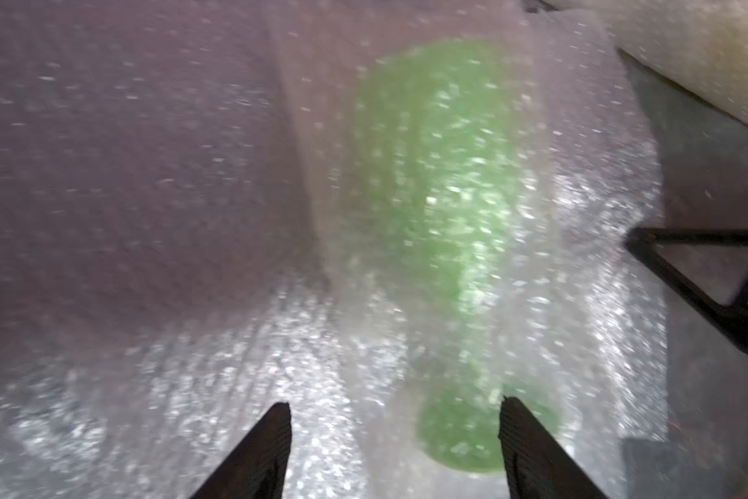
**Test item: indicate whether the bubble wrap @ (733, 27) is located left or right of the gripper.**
Right.

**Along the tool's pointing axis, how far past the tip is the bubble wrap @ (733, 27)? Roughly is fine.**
204mm.

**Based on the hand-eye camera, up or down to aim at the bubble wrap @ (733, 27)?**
Up.

